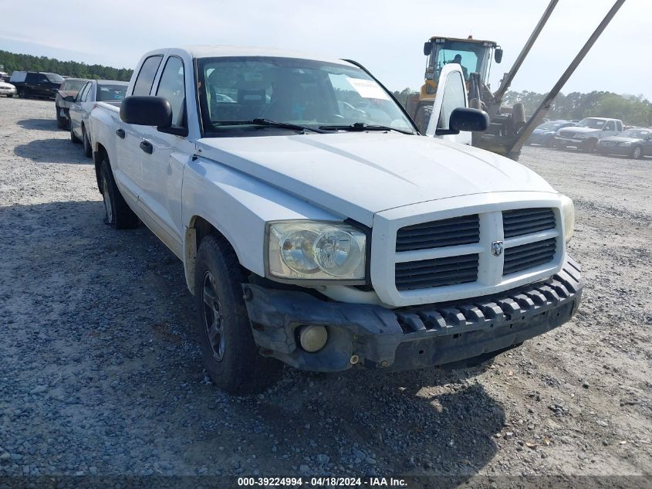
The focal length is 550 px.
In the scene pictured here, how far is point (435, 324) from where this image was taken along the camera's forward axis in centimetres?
246

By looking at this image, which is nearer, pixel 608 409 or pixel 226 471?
pixel 226 471

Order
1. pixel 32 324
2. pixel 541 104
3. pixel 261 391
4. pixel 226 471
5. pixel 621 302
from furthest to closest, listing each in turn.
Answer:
pixel 541 104, pixel 621 302, pixel 32 324, pixel 261 391, pixel 226 471

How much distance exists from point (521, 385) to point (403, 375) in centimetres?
76

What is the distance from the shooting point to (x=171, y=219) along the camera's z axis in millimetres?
3830

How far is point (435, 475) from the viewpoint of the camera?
2648 mm

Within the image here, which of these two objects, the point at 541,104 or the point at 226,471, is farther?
the point at 541,104

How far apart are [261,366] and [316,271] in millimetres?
751

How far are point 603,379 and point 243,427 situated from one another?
93.1 inches

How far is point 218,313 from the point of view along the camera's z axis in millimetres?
3135

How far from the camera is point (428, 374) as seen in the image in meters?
3.57

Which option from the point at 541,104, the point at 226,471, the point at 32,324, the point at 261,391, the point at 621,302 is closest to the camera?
the point at 226,471

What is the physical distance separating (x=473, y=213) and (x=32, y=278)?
3970mm

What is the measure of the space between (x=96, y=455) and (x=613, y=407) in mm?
2897

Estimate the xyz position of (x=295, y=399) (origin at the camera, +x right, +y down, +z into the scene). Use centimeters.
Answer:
(-18, 90, 319)

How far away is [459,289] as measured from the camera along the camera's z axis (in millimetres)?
2633

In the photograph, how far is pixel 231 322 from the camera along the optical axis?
2812 mm

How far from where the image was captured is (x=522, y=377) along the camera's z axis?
363 centimetres

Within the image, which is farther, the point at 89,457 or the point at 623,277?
the point at 623,277

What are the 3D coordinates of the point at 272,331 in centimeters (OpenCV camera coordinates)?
(-24, 39, 248)

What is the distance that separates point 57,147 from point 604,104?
52.8 m

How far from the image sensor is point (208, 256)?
9.90 feet

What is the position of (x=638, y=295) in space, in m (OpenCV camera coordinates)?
(2.93, 0.48, 5.18)
